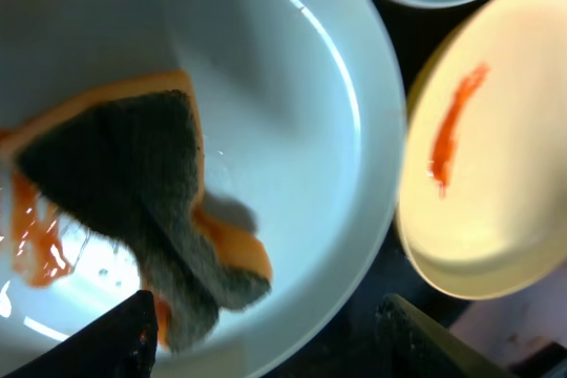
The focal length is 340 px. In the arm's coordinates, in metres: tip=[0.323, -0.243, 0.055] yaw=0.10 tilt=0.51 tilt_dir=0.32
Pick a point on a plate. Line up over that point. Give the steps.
Plate: at (289, 62)
Where the gripper would land: (231, 268)
Offset right in the picture ≈ 0.039 m
Offset up in the picture ≈ 0.065 m
Picture right, in the arm's axes = (cos(yaw), sin(yaw)) = (cos(0.10), sin(0.10)) = (0.995, 0.100)
Picture up, in the arm's axes = (-sin(yaw), cos(yaw)) = (-0.100, 0.995)
Move = offset right · picture right + offset up · picture up = 0.039 · (0.995, 0.100) + 0.065 · (-0.100, 0.995) = (0.032, 0.069) m
New position = tip + move = (0.323, -0.243) + (0.032, 0.069) = (0.355, -0.174) m
Length of the move = √(0.032² + 0.069²) = 0.076 m
Lined up to begin with (within 0.02 m)? 0.076 ≥ 0.02, so no
